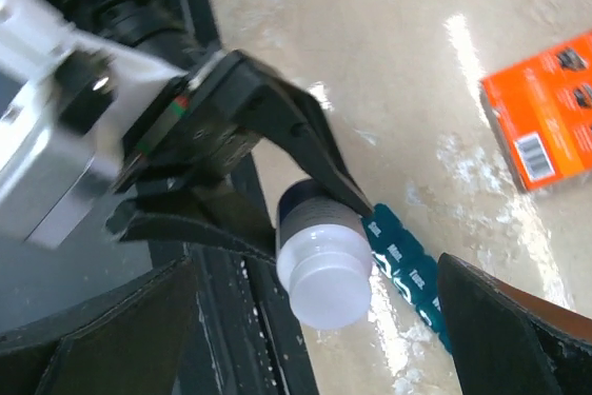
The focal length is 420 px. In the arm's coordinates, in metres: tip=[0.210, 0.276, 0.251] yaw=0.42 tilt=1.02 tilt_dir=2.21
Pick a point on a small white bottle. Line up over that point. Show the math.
Small white bottle: pixel (323, 265)
Spot straight below the gripper: (346, 262)
Gap right in the picture: about -0.009 m
Gap up in the picture: about -0.001 m
Picture right, in the arm's axes = (cos(yaw), sin(yaw)) = (cos(0.42), sin(0.42)) = (0.913, 0.408)
Picture up, in the arm's axes = (-sin(yaw), cos(yaw)) = (-0.408, 0.913)
Move = gap right * picture right + gap up * picture up = -0.009 * (0.913, 0.408) + (-0.001) * (-0.408, 0.913) = (-0.008, -0.005) m
New position = tip + move = (0.210, 0.276) + (-0.008, -0.005) = (0.202, 0.271) m
Length of the move = sqrt((-0.008)^2 + (-0.005)^2) = 0.009 m
Lined up already (within 0.02 m)? 0.009 < 0.02, so yes
